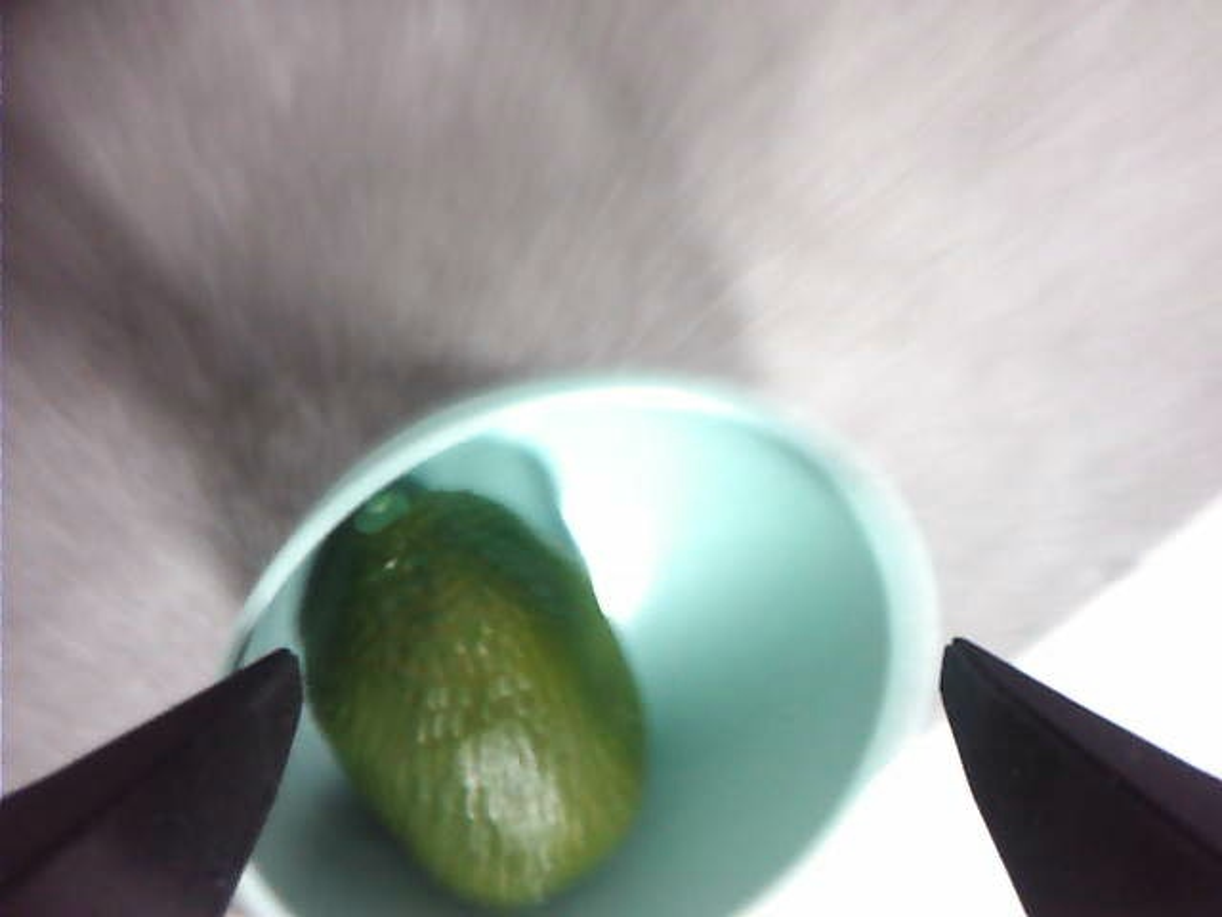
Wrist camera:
Tell me the width of the avocado seen at x=472, y=696 in the real world. Measure in cm. Answer: 5 cm
Along its longest axis, how long is the avocado seen at x=472, y=696? Measure in cm. Answer: 8 cm
Where along the depth axis is the bowl seen at x=757, y=562, counting from the camera? Measure in cm. Answer: 18 cm
